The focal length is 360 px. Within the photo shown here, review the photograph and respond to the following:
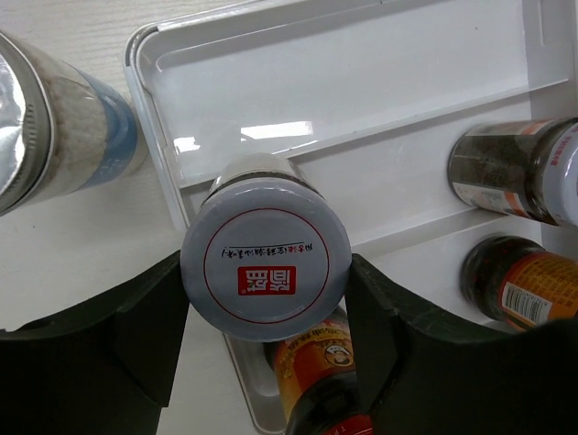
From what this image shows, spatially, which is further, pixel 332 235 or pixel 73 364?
pixel 332 235

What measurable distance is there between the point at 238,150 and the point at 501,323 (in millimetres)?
251

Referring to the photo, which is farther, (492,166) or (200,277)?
(492,166)

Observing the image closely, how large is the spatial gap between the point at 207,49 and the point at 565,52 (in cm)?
23.4

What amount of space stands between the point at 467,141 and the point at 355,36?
105 millimetres

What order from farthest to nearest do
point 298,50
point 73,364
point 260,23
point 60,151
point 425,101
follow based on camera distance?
point 425,101
point 298,50
point 260,23
point 60,151
point 73,364

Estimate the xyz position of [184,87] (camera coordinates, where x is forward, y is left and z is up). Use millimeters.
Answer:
(226, 66, 82)

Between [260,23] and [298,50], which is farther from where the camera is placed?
[298,50]

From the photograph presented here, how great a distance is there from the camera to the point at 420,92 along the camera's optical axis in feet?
0.831

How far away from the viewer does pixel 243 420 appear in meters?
0.289

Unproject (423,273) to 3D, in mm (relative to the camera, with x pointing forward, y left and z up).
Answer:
(283, -105, -43)

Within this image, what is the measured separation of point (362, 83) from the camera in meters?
0.245

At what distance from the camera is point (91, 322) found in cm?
7.4

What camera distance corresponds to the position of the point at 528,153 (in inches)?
7.83

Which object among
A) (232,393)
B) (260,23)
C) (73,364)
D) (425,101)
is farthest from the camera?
(232,393)

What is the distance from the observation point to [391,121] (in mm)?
254

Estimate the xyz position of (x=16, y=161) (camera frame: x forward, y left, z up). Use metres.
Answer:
(0.093, 0.073, 0.015)

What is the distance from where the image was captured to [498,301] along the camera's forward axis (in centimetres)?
24.9

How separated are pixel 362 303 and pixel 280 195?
4.3cm

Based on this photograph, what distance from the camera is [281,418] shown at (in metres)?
0.263

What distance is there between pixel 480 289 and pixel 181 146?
0.234m

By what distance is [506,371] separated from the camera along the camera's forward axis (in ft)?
0.152
